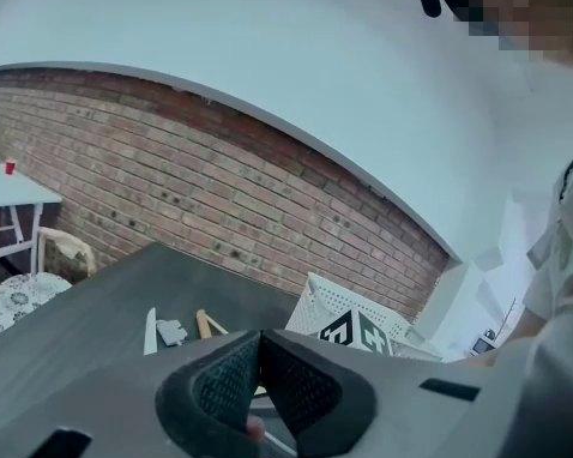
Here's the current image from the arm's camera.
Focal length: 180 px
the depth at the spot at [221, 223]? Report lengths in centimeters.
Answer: The depth is 76.6 cm.
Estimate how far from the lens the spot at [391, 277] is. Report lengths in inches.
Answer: It's roughly 42.7 in from the lens.
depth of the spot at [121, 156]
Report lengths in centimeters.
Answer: Looks like 59.8 cm.
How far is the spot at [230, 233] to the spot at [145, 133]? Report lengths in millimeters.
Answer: About 611 mm apart.
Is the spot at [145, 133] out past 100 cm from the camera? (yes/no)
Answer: No.
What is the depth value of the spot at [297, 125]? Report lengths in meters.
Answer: Approximately 0.669 m.
